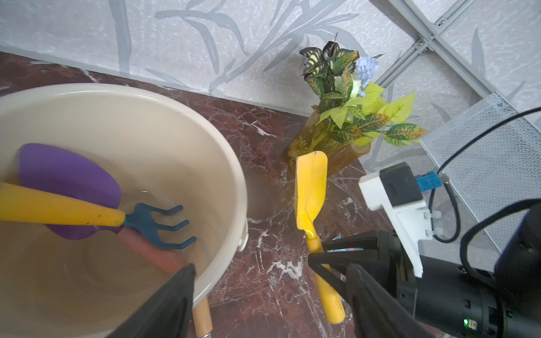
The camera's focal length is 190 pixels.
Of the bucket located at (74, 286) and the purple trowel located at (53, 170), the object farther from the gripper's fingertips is the bucket.
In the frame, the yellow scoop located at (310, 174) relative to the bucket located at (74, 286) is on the right.
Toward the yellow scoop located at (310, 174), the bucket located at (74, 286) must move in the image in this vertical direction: up.
